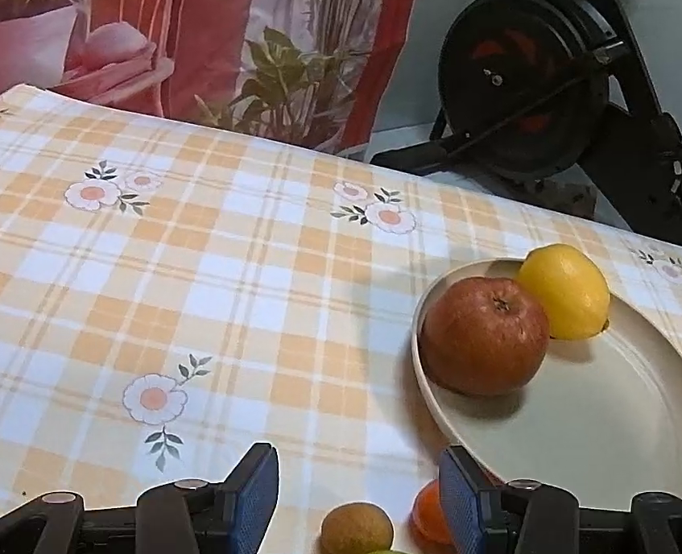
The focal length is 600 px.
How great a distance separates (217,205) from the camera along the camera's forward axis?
406mm

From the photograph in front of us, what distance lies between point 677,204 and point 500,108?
1.605 ft

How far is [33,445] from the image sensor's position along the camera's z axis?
23.9 centimetres

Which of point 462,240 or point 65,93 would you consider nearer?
point 462,240

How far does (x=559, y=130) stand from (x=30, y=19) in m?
1.16

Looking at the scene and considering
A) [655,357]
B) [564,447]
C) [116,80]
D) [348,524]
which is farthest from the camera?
[116,80]

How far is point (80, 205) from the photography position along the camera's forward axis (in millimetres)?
374

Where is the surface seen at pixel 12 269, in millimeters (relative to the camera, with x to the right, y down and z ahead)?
(-192, -7, 315)

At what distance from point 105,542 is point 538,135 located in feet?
4.68

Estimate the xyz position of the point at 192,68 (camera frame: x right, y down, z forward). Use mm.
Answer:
(-188, -265, 715)

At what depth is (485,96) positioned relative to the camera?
1.43 m

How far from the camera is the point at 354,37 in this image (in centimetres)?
92.3

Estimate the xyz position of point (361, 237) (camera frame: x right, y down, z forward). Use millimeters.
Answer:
(14, -27, 413)

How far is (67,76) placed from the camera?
560 mm

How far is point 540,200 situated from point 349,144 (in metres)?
0.65

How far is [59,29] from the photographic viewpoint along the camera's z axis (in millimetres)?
521

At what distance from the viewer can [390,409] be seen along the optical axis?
30.4cm

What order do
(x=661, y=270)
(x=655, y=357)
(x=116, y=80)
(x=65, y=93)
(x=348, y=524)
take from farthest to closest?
1. (x=116, y=80)
2. (x=65, y=93)
3. (x=661, y=270)
4. (x=655, y=357)
5. (x=348, y=524)

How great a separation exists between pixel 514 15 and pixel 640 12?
1.207 feet

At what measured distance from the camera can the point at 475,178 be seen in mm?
1555

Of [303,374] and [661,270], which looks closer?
[303,374]

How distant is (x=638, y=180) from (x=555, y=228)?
0.88 metres

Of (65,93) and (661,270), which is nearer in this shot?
(661,270)
